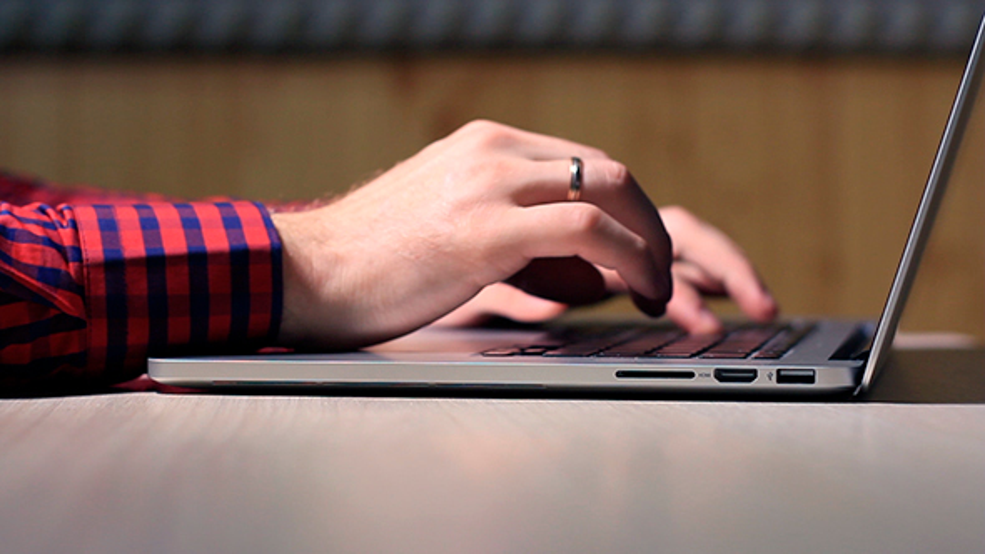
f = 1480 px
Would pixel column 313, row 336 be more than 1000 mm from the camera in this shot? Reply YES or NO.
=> NO
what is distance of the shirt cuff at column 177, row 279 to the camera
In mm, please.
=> Roughly 478 mm.
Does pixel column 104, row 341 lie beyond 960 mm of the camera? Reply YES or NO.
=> NO
